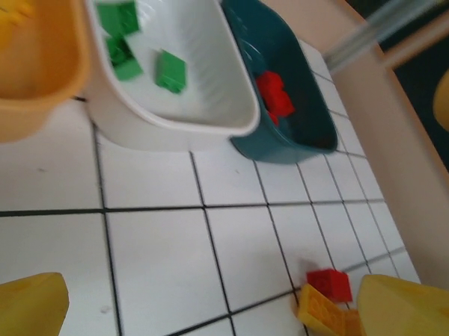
Camera view: the orange tub at <20, 80> left or right of the gripper?
Answer: Going by the photo, left.
Hey, is the green lego at <170, 66> within 12 centimetres of your fingertips right now?
Answer: no
tool tip to the yellow lego at <318, 313>, in tool frame
Answer: 11.1 centimetres to the right, 18.4 centimetres down and 14.2 centimetres forward in the gripper frame.
If the gripper moves 9.5 centimetres in the direction it points, is it still short of the orange tub at <20, 80>, or not?
Answer: yes
Find the gripper-frame vertical offset from the pointing axis to the orange tub at <20, 80>.
Answer: 4.3 centimetres up.
